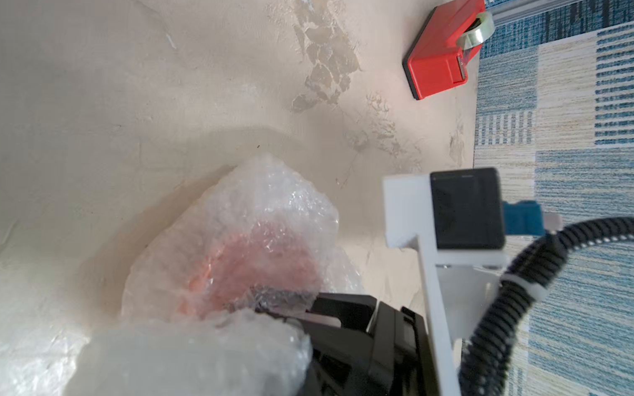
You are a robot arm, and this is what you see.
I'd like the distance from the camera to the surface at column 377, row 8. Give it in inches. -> 11.9
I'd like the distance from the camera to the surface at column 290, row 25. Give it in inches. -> 8.6
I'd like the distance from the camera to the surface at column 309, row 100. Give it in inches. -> 9.5
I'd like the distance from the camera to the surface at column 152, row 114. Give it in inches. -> 6.0
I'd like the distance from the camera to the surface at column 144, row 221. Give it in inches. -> 6.1
